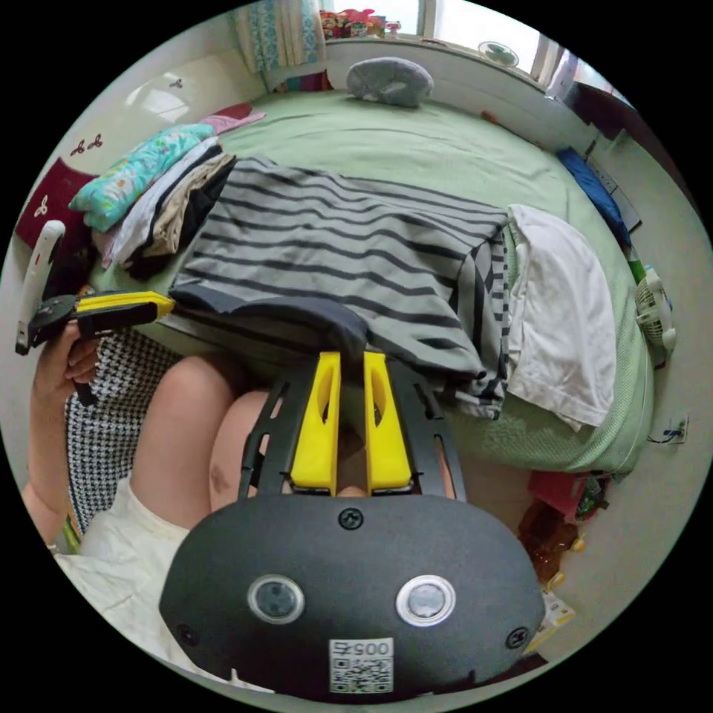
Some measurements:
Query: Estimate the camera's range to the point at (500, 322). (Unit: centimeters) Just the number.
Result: 21.9
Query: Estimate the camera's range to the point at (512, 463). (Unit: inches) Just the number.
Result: 9.5
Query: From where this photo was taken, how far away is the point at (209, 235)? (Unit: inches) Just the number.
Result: 9.9
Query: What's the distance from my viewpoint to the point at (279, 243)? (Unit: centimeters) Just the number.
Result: 25.5
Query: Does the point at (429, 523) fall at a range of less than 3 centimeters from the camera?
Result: no
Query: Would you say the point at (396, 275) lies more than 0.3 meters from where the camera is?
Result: no
